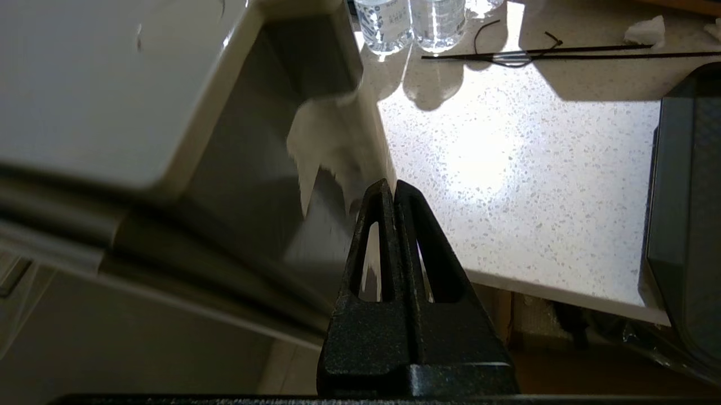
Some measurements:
Prompt: Work out how far the spot at pixel (472,15) is from the camera's viewpoint. Use a full sentence.
Response: Looking through the camera, the spot at pixel (472,15) is about 49.0 cm away.

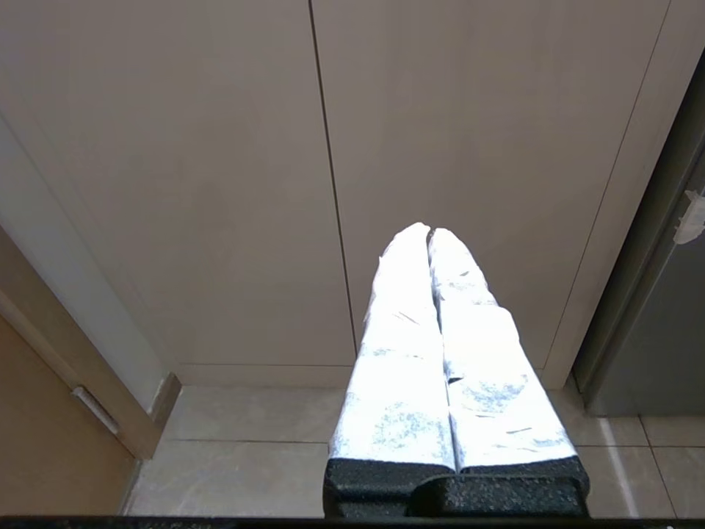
Prompt: Work out how far the spot at pixel (21,236) is from the camera's viewpoint. Use a full sentence.
Response: Looking through the camera, the spot at pixel (21,236) is about 78.2 cm away.

